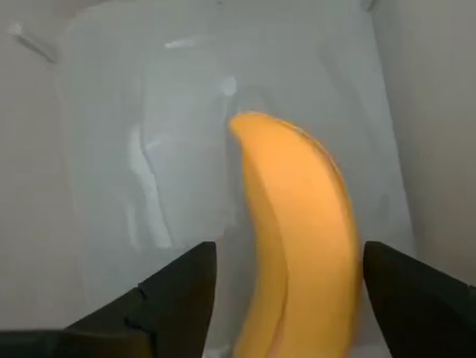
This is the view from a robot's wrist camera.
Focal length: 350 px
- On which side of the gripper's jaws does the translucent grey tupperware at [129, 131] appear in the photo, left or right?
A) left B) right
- A) left
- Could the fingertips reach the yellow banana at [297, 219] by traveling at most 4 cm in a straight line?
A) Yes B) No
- A) Yes
